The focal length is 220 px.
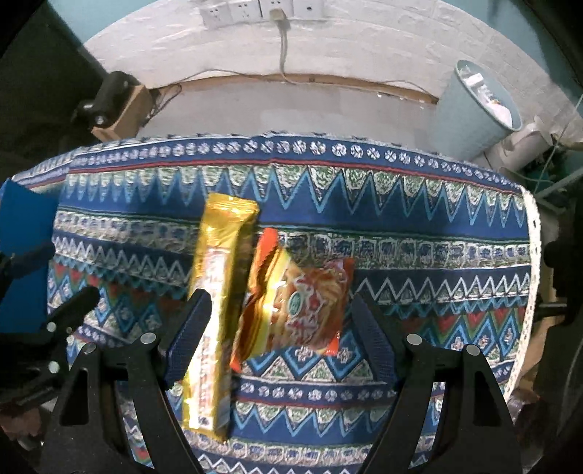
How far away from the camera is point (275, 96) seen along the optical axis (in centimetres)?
62.9

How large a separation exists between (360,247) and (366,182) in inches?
1.99

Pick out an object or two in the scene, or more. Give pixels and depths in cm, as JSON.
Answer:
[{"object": "gold bar", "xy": [218, 310], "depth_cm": 14.3}, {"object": "orange snack packet", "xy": [302, 310], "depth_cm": 11.2}]

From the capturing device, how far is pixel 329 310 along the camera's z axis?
12.0 cm

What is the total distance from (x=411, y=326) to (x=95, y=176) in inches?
14.35

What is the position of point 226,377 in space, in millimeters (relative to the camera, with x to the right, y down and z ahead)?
(-43, 111, 149)

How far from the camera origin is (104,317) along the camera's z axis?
6.97 inches

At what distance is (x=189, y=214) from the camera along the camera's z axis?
18.5cm

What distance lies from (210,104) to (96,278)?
689 mm

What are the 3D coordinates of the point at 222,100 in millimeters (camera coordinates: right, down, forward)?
(-203, -462, 650)

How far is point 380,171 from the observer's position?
159 mm

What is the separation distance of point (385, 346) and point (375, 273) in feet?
0.328

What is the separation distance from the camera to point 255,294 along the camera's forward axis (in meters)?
0.111

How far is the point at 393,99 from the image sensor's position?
1.927 ft

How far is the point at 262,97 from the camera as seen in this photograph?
634mm

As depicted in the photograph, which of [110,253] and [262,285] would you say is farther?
[110,253]

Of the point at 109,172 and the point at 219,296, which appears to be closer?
the point at 219,296

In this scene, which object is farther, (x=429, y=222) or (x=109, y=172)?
(x=109, y=172)
